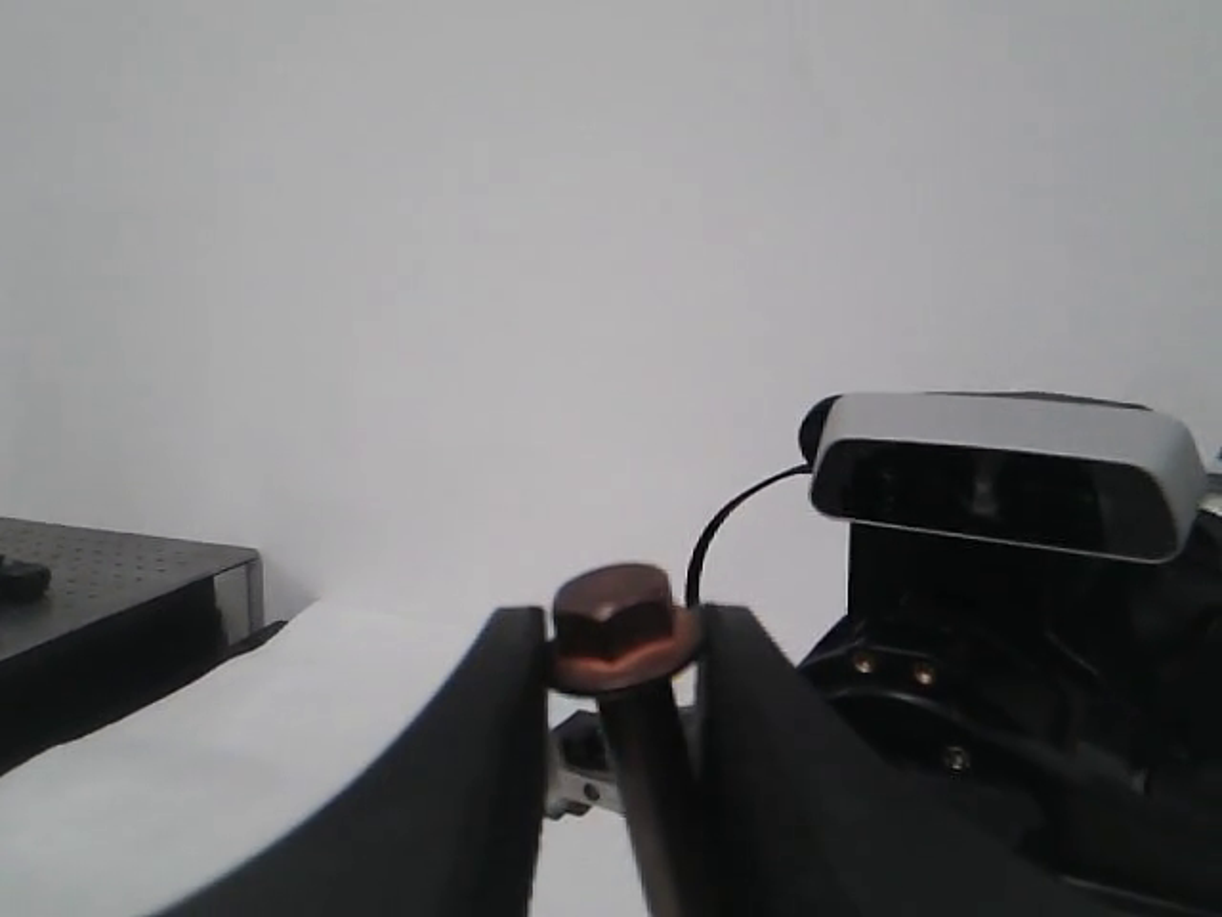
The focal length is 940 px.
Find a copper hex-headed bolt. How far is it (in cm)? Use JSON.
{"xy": [625, 635], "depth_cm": 10.4}
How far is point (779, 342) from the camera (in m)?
0.728
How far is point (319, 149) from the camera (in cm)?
80.7
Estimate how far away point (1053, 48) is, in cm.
64.7
